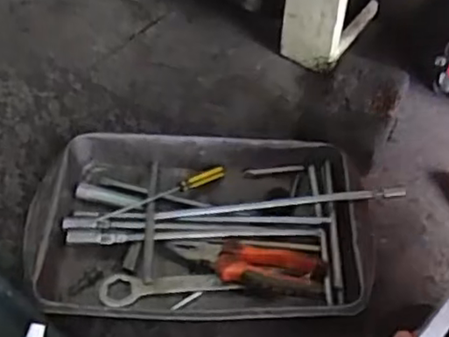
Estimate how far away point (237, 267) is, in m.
0.668
